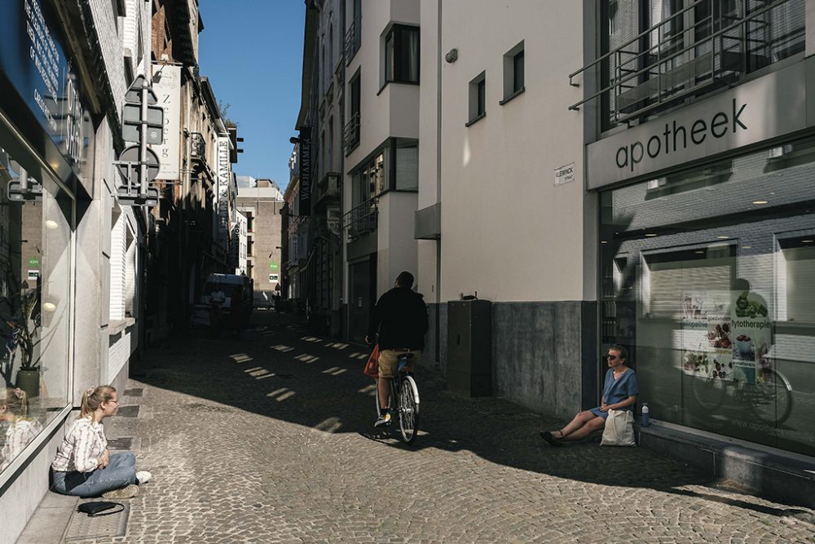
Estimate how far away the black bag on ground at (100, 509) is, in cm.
541.4
